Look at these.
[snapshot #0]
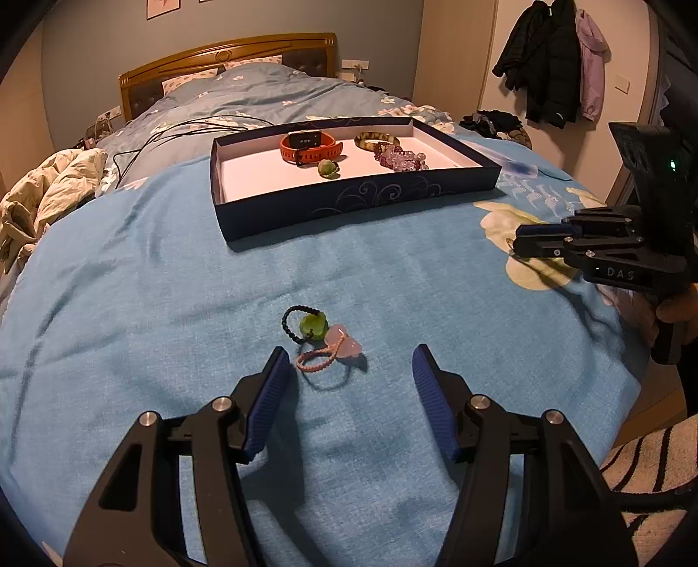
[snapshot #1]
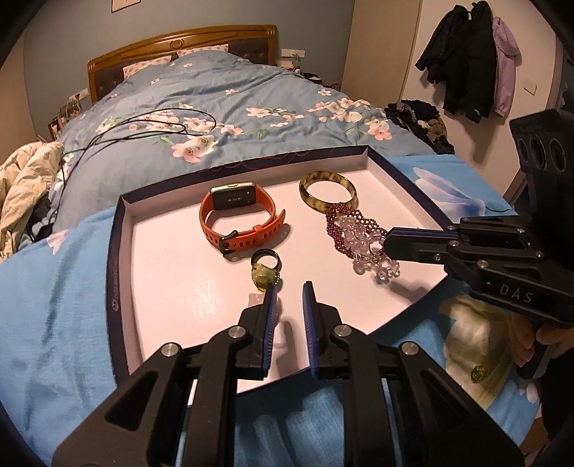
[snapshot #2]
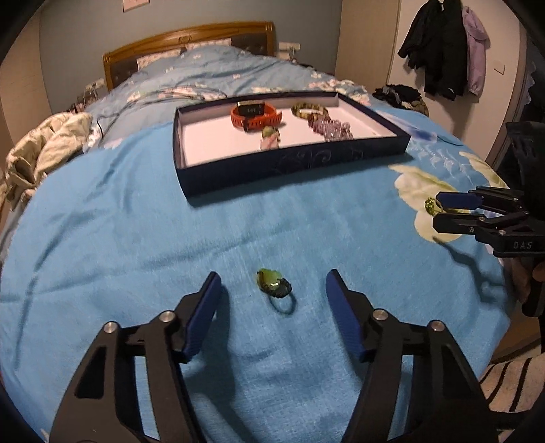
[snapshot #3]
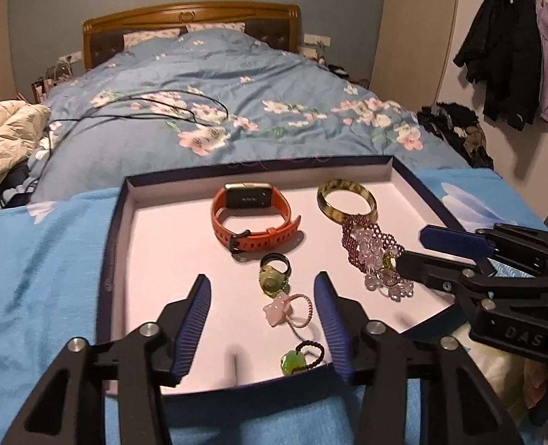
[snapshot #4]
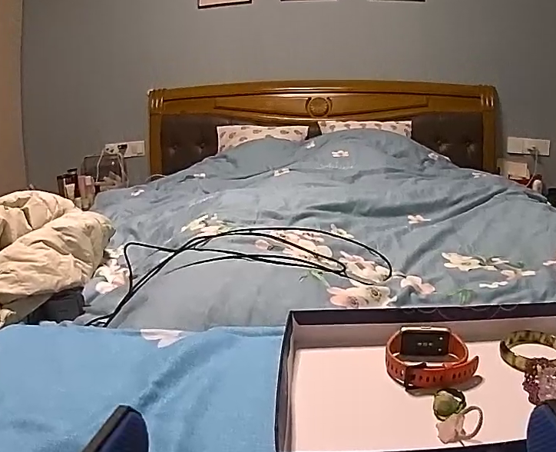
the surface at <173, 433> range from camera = 28.3 cm
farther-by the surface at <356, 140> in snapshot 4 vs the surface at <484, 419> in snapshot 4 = 175.9 cm
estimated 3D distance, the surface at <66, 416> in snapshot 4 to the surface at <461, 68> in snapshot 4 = 243.3 cm
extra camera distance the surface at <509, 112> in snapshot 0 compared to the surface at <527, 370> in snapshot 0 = 121.9 cm
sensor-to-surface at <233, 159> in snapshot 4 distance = 208.9 cm
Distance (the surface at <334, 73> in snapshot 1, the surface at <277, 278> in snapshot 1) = 266.3 cm
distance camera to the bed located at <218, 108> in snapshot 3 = 71.1 cm
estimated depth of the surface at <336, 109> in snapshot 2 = 34.3 cm
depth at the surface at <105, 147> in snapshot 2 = 25.0 cm
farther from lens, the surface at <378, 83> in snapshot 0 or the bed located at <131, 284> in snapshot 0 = the surface at <378, 83> in snapshot 0
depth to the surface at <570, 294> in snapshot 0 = 16.9 cm
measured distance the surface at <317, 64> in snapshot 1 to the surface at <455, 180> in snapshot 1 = 232.4 cm
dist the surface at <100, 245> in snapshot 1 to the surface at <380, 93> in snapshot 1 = 228.5 cm
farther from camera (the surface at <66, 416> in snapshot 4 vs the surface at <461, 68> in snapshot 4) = the surface at <461, 68> in snapshot 4
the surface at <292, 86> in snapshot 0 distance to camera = 108.8 cm
